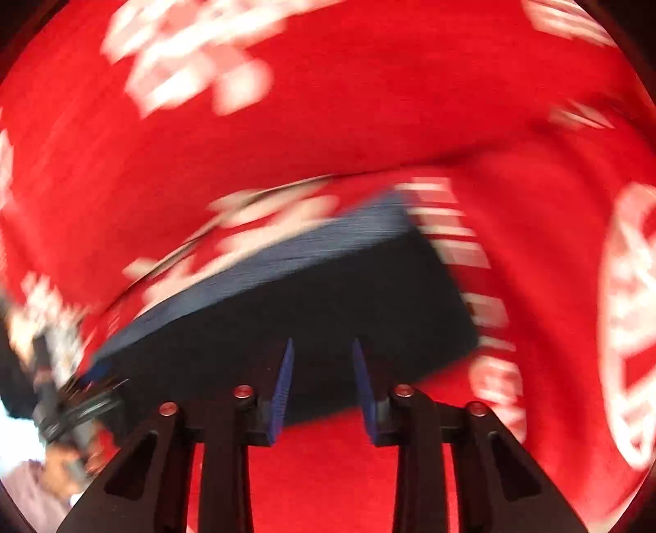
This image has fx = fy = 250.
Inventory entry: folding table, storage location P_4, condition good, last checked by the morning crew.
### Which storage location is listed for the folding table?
The folding table is listed at storage location P_4.

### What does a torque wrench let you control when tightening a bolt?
It lets you control how much twisting force is applied to the bolt.

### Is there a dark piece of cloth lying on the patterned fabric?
Yes, there is.

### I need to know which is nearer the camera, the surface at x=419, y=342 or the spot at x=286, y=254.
surface at x=419, y=342

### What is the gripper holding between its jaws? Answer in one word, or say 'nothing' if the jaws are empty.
Nothing

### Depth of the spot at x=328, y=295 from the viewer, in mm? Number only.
187

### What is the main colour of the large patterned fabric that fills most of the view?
Bright red

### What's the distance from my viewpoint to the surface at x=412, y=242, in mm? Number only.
175

